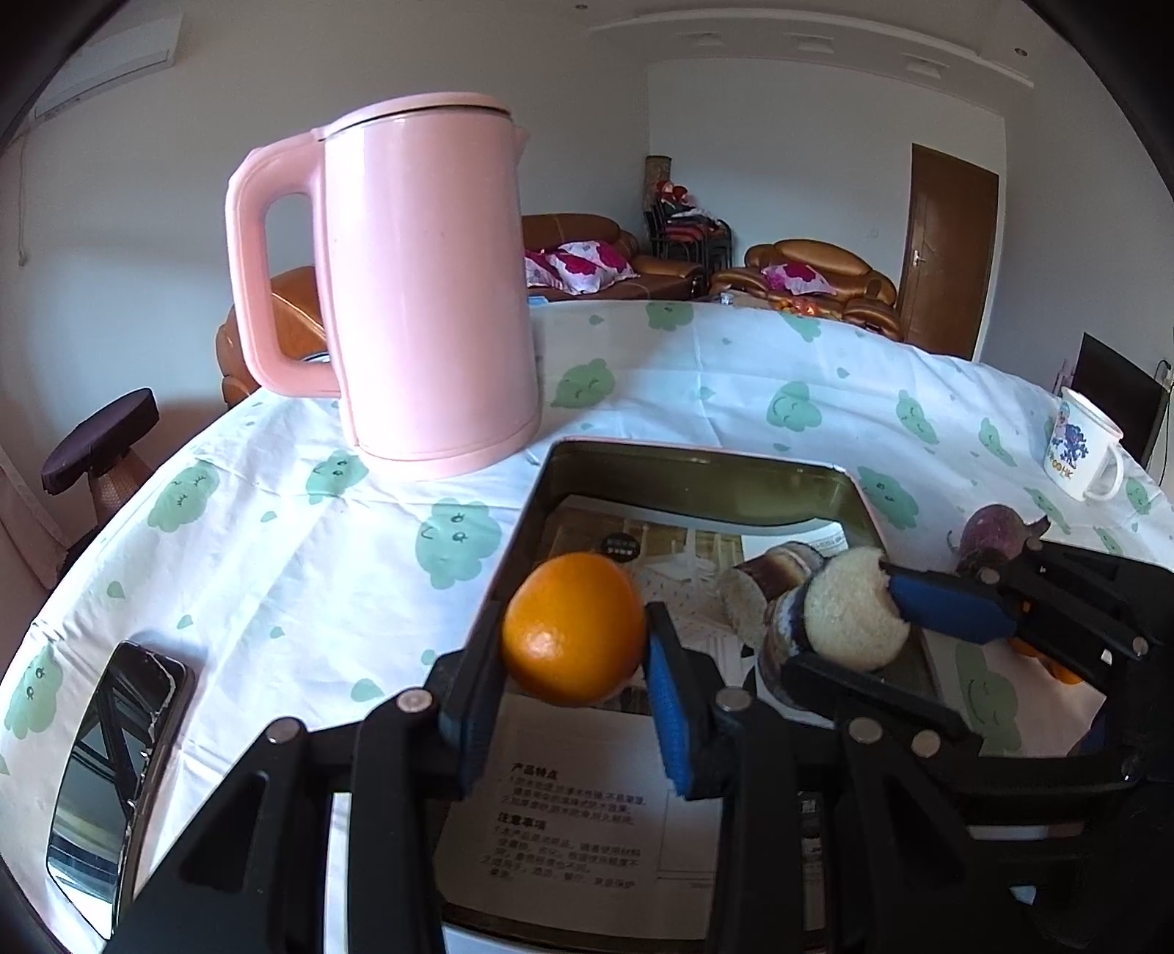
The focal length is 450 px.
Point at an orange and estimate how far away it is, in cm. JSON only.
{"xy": [572, 627], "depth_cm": 9.6}
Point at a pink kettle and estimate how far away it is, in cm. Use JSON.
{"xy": [409, 183], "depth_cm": 17.4}
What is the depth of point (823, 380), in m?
0.352
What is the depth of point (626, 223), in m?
3.618
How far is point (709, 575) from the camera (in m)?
0.199
